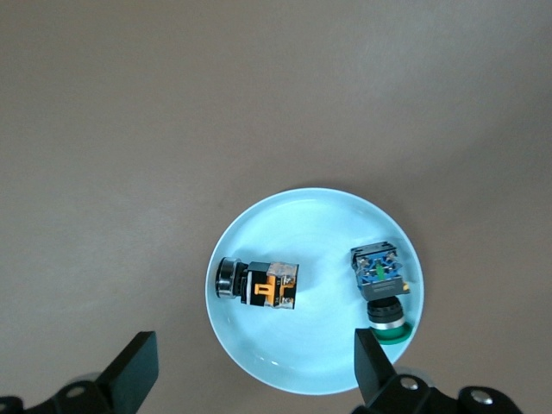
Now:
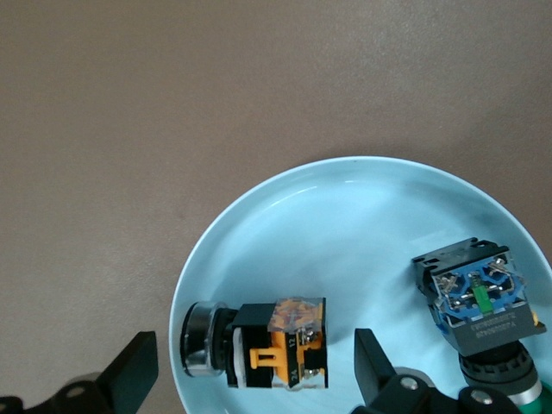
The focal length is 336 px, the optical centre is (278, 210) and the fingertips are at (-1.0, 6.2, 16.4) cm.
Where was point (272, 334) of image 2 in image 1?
[268, 277]
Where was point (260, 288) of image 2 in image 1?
[262, 254]
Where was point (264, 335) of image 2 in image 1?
[263, 277]
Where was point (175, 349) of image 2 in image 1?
[211, 282]
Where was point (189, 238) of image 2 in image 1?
[223, 219]
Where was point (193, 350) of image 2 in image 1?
[223, 282]
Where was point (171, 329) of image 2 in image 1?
[209, 270]
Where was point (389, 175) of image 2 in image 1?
[343, 201]
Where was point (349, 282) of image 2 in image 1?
[313, 257]
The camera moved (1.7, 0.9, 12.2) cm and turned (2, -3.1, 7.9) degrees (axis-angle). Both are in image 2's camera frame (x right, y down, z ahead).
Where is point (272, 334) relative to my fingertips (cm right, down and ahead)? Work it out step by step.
Same point in image 1: (268, 277)
Lens distortion: small
Without the rotation = (268, 277) rotated by (-2, 3.1, -7.9) degrees = (296, 289)
Disparity in y = 289 - 334 = -45 px
Pixels from centre = 289 - 210 = 79 px
Depth = (focal length · move down - pixels from centre · move ahead) / disparity = (336 · 0.9 - 79 · 12.2) / (-45) = (302.4 - 963.8) / (-45) = -661.4 / (-45) = 14.7 cm
Right of the camera = (x - centre x) · depth / focal length = (272 - 278) · 14.7 / 336 = -0.3 cm
Down from the camera = (y - centre y) · depth / focal length = (334 - 210) · 14.7 / 336 = 5.4 cm
Offset = (right, down, depth) - fingertips = (-0.3, 5.4, 14.7) - (-1.0, 6.2, 16.4) = (0.7, -0.8, -1.7) cm
If I closed now, would that point be between the fingertips? yes
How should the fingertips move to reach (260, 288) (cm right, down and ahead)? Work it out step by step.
Same point in image 1: (262, 254)
Lens distortion: small
Without the rotation = (262, 254) rotated by (-2, 3.1, -7.9) degrees = (287, 266)
Disparity in x = 287 - 260 = 27 px
Pixels from centre = 287 - 278 = 9 px
Depth = (focal length · move right - pixels from centre · move ahead) / disparity = (336 · 1.7 - 9 · 12.2) / 27 = (571.2 - 109.8) / 27 = 461.4 / 27 = 17.1 cm
Right of the camera = (x - centre x) · depth / focal length = (260 - 278) · 17.1 / 336 = -0.9 cm
Down from the camera = (y - centre y) · depth / focal length = (288 - 210) · 17.1 / 336 = 4.0 cm
Offset = (right, down, depth) - fingertips = (-0.9, 4.0, 17.1) - (-1.0, 6.2, 16.4) = (0.1, -2.2, 0.7) cm
If I closed now, would that point be between the fingertips? no
